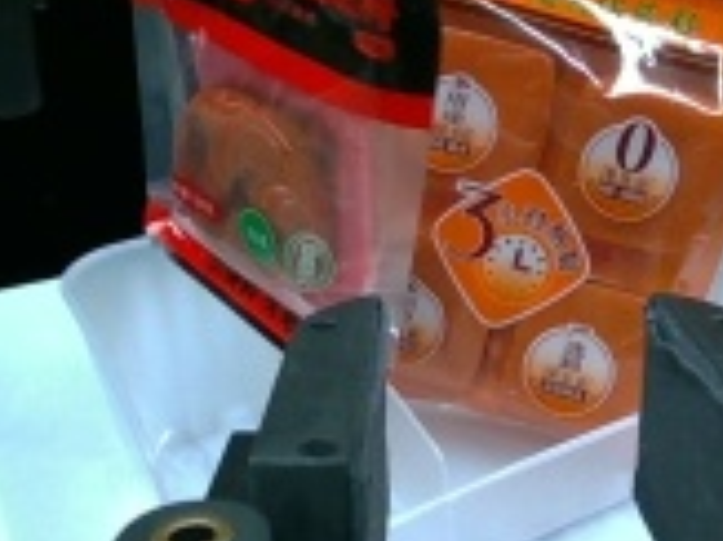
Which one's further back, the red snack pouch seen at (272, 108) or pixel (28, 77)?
pixel (28, 77)
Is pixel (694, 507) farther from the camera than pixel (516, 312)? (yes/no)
No
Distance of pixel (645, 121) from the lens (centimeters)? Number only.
34.0
